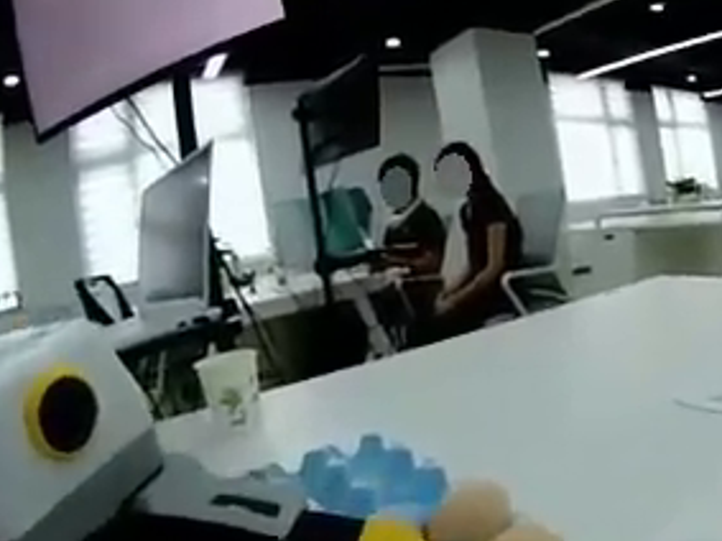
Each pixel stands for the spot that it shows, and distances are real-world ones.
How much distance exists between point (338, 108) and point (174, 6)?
1215 millimetres

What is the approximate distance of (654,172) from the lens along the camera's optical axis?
5547 mm

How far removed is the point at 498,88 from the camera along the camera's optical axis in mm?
4220

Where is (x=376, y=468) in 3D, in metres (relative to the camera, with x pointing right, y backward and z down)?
(0.008, -0.358, 0.137)

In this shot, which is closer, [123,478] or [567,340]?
[123,478]

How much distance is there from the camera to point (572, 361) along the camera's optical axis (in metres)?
0.60

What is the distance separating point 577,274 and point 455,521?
346.4 centimetres

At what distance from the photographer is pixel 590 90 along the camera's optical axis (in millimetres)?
5590

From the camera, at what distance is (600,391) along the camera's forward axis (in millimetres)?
482

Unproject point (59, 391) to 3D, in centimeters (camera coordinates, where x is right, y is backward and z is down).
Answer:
(-9.0, -13.8, 3.3)

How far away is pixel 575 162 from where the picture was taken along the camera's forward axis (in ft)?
18.25

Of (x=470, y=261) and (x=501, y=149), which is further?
(x=501, y=149)

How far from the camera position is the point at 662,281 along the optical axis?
3.243ft

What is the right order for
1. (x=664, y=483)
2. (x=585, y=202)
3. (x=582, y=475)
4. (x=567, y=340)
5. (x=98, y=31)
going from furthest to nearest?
(x=585, y=202), (x=98, y=31), (x=567, y=340), (x=582, y=475), (x=664, y=483)

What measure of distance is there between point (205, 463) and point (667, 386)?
0.46 meters

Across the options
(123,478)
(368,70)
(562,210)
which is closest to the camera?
(123,478)

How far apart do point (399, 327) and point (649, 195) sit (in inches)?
180.75

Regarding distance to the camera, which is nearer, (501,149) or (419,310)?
(419,310)

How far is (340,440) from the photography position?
1.648 feet

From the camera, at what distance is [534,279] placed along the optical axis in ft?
7.45

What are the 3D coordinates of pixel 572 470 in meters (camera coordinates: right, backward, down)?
(0.148, -0.342, 0.142)

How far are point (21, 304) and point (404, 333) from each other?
3570mm

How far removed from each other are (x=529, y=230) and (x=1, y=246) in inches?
167.84
